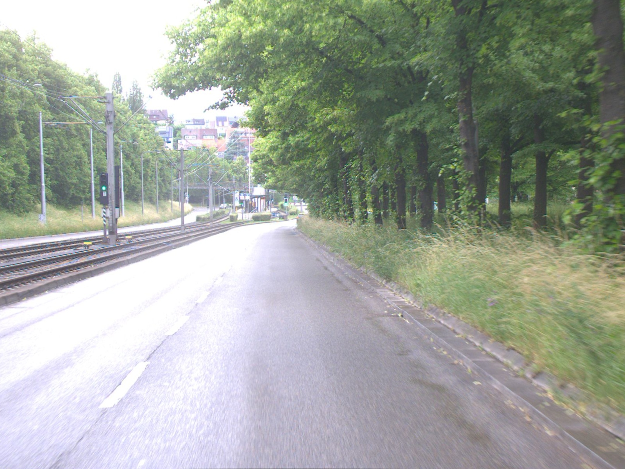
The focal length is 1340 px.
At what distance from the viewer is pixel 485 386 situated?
1169 centimetres

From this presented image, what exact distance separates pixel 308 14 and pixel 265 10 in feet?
2.95

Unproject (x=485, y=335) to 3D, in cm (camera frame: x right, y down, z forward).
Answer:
(191, 111, 1483)

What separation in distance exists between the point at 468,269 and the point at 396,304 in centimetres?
358

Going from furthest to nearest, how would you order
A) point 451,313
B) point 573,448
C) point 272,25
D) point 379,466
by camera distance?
point 272,25 > point 451,313 > point 573,448 > point 379,466

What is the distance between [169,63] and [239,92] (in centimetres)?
175

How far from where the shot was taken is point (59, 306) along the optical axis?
21.5 m

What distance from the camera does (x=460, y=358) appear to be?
13900 mm

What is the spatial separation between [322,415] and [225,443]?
4.29 ft

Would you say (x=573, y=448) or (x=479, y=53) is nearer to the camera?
(x=573, y=448)

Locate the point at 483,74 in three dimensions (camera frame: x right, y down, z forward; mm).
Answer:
(3708, -3442, 29152)

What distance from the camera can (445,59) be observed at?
25.9m

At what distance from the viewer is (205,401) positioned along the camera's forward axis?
10688 mm

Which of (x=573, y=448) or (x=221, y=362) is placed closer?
(x=573, y=448)

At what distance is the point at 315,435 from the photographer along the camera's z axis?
9059 millimetres

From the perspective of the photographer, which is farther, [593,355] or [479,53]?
[479,53]

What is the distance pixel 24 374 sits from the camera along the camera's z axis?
12.5 m

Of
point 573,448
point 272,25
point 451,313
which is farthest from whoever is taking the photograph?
point 272,25

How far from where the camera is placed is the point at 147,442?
8.85m

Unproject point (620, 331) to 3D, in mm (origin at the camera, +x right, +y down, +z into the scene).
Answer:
(2020, 630, 8834)

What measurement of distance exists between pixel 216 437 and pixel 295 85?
2717 centimetres

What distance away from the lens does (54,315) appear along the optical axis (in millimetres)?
19442

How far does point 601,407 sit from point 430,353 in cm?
542
